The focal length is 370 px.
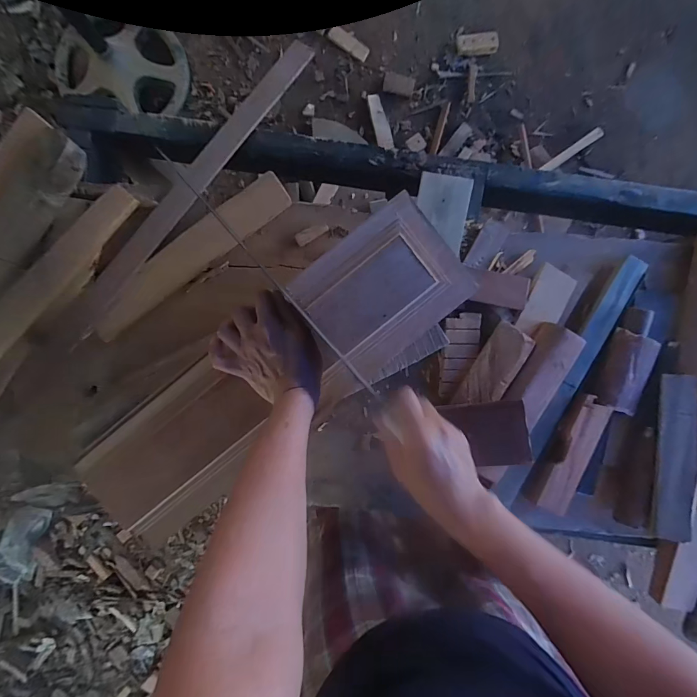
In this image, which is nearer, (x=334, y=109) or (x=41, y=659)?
(x=334, y=109)

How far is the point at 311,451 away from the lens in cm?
51.8

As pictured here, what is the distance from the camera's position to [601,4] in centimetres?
118.7

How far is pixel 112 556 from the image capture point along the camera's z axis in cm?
123.9

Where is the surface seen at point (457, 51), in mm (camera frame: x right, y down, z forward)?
(349, -952, 1176)

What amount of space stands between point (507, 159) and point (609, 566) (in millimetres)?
1376

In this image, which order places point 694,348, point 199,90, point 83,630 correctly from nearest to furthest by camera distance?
point 694,348 < point 199,90 < point 83,630

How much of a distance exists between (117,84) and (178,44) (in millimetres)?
225

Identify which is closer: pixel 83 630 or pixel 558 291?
pixel 558 291

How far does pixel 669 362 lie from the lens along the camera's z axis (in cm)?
49.9

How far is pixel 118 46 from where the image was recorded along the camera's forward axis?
3.571 feet

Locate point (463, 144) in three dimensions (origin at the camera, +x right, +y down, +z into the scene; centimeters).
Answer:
(36.4, -64.8, 116.9)

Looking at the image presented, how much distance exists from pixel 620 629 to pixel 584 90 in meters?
1.524

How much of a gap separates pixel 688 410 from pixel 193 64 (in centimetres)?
151.2

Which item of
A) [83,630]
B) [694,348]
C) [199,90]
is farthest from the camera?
[83,630]

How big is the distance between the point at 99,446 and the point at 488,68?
1.464 m

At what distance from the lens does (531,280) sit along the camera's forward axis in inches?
19.46

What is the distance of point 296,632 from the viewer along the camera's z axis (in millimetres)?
238

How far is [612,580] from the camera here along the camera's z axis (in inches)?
47.06

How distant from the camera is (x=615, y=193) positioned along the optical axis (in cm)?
52.2

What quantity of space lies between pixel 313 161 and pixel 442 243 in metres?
0.243

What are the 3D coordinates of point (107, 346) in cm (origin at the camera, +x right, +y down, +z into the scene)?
(-33.2, -0.2, 50.6)

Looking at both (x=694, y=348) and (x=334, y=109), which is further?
(x=334, y=109)
